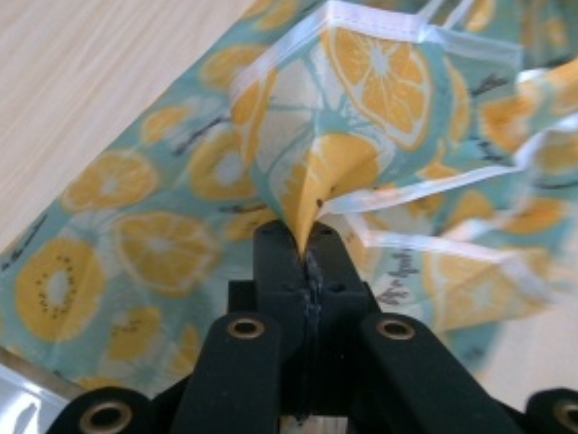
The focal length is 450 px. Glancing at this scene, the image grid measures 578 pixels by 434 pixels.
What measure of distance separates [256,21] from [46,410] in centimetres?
26.4

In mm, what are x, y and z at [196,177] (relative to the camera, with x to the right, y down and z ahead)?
(-50, -21, 239)

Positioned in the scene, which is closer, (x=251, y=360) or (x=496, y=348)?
(x=251, y=360)

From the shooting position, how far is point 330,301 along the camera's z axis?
0.081m

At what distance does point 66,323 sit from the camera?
0.683 feet

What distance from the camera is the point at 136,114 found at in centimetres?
27.1

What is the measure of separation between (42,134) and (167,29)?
11.1 cm

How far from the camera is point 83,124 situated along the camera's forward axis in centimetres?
26.2

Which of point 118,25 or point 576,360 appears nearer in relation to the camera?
point 576,360

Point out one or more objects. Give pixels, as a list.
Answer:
- fabric (332,136)

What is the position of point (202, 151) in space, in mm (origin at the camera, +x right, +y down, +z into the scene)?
(-48, -36, 246)

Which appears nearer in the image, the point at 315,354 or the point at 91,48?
the point at 315,354

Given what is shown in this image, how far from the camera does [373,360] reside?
0.068 meters

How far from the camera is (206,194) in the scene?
235 mm

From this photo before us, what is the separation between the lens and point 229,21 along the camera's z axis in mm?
310

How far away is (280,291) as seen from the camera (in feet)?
0.271

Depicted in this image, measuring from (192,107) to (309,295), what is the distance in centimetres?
20.6

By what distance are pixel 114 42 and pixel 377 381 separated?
29.3 centimetres
